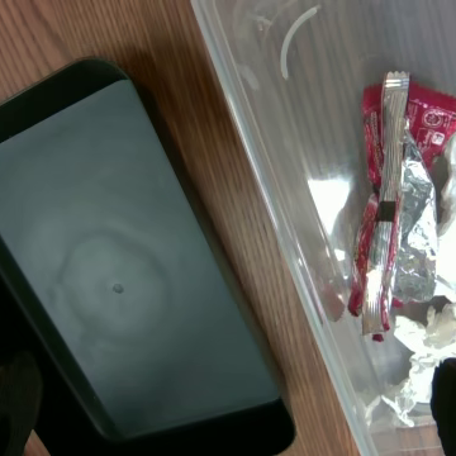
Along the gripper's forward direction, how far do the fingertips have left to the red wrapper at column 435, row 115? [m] 0.132 m.
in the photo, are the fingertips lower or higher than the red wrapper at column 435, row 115 Lower.
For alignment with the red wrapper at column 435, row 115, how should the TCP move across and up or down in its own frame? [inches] 3.8 in to the right; 1.3 in up.
